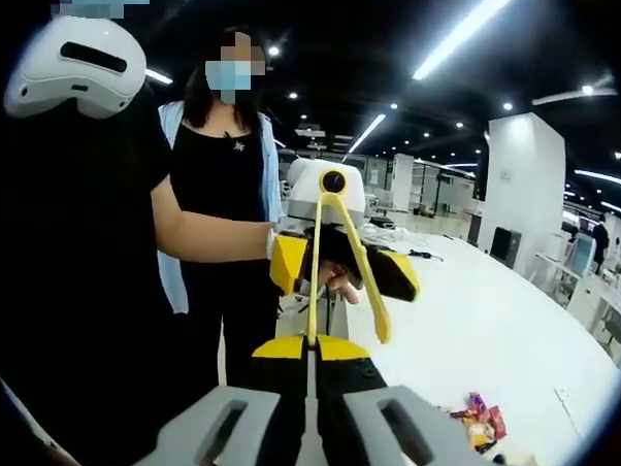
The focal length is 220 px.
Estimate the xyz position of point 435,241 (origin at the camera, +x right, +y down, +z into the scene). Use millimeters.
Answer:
(961, 61, 1472)

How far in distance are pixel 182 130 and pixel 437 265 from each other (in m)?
1.207

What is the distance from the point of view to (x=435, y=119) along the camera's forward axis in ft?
10.535

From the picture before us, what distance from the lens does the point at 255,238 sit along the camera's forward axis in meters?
0.327

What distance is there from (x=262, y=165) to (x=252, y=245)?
35.7 centimetres

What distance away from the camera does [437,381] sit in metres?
0.321

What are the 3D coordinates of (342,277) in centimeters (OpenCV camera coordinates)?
(3.3, 4.6, 21.8)

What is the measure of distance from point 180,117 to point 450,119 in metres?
4.278

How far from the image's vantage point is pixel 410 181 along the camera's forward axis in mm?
5147

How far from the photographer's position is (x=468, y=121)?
276.4cm

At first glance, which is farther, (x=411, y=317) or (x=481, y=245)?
(x=481, y=245)

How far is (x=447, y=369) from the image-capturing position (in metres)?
0.350

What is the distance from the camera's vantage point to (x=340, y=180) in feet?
0.657

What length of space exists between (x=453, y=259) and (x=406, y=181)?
463.5 centimetres

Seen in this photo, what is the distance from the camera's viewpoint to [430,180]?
5059mm

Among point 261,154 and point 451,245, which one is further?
point 451,245

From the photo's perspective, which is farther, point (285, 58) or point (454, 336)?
point (285, 58)
